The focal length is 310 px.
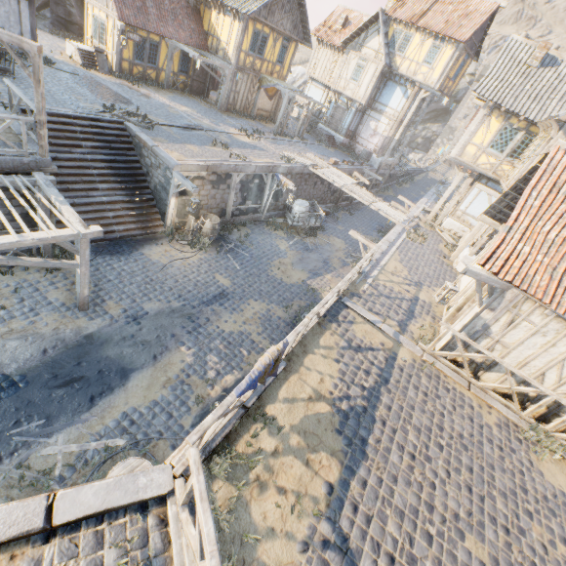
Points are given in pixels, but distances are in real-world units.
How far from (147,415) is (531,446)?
9900 mm

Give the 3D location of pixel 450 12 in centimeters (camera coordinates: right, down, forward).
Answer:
(1218, -1973, 2309)

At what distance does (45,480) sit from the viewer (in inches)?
250

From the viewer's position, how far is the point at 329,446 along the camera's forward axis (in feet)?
19.2

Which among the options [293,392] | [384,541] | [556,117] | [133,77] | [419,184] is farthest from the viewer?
[419,184]

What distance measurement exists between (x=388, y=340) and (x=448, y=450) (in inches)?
122

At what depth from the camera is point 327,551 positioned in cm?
455

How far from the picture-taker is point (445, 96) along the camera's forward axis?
85.0 feet

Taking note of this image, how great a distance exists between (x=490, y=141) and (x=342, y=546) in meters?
20.0

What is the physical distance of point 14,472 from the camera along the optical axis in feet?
20.8

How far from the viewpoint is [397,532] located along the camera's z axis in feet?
16.9

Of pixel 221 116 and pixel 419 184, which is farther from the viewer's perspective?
pixel 419 184

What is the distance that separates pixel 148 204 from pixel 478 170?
1784 centimetres

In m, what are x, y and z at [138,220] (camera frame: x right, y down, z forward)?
(-6.45, -2.79, 13.84)

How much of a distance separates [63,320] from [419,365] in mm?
10548

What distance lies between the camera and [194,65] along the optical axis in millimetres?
22607

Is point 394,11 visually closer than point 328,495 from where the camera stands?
No

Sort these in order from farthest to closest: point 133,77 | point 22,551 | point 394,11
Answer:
point 394,11 → point 133,77 → point 22,551

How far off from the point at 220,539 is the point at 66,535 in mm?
1863

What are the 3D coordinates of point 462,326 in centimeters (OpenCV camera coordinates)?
(499, 122, 876)

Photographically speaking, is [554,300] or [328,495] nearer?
[328,495]

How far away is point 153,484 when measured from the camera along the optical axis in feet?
14.0

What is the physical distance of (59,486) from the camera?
6.43 metres
